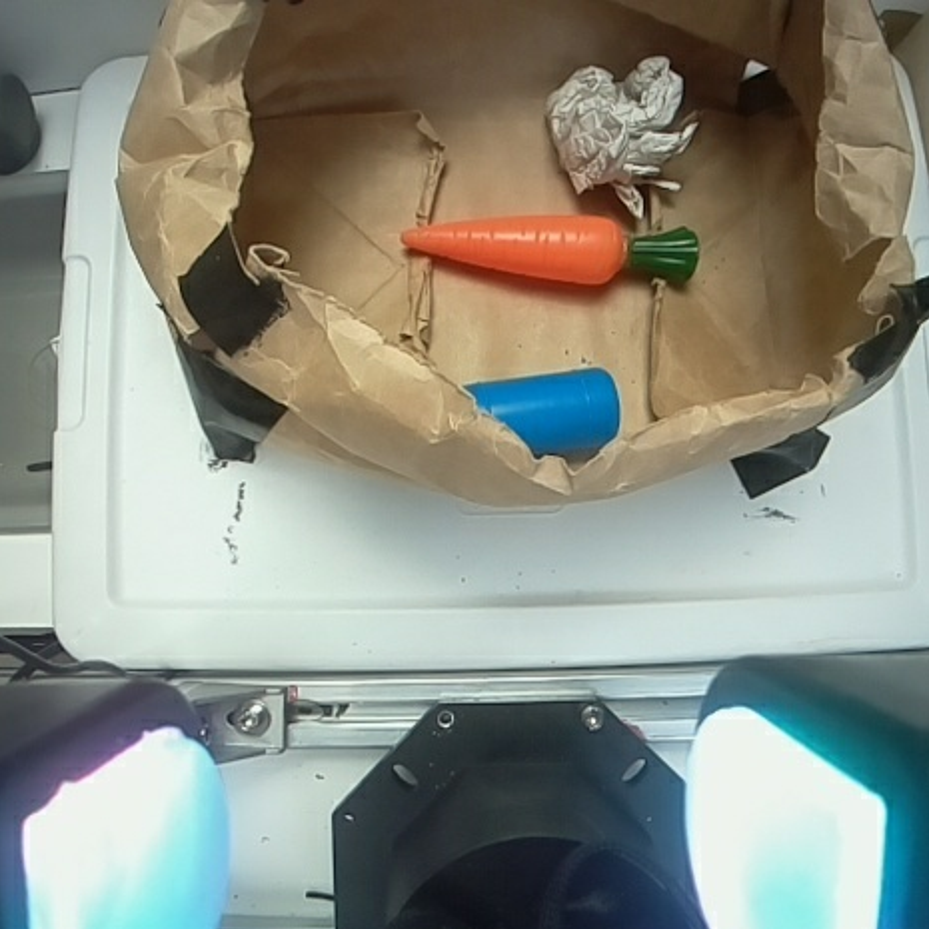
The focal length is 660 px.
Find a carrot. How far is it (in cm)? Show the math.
Pixel: (544, 244)
Opposite edges: (410, 251), (698, 251)
Size in the image = 698 - 410 = 288 px
Physical size ≈ 12.6 cm
Distance = focal length · physical size / size in the image = 660 · 12.6 / 288 = 28.9 cm
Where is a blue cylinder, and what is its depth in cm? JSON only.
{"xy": [548, 408], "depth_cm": 26.9}
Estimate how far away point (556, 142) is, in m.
0.290
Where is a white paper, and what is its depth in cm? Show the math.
Pixel: (614, 120)
Opposite edges: (560, 159), (675, 118)
Size in the image = √((675 - 560)² + (159 - 118)²) = 122 px
Physical size ≈ 4.9 cm
Distance = focal length · physical size / size in the image = 660 · 4.9 / 122 = 26.5 cm
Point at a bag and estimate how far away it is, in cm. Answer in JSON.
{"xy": [324, 370], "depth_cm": 17.7}
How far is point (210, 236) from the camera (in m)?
0.179
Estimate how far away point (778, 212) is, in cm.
29.2
